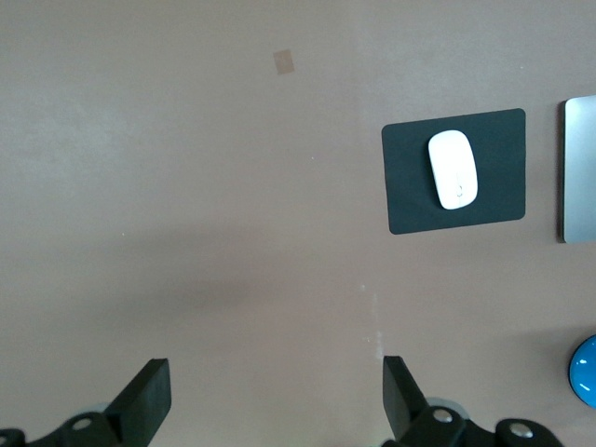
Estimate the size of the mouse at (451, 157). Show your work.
Physical size: about 11.2 cm
Edges: (445, 130), (462, 207)
Size in pixels = sqrt((462 - 445)^2 + (207 - 130)^2) = 79 px
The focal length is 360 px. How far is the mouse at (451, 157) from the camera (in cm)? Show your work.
Depth = focal length * physical size / size in pixels = 360 * 11.2 / 79 = 51.0 cm
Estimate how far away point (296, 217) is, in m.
0.543
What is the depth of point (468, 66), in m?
0.500
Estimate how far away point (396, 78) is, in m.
0.503
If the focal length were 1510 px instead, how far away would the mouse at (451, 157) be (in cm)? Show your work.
Depth = focal length * physical size / size in pixels = 1510 * 11.2 / 79 = 214.1 cm
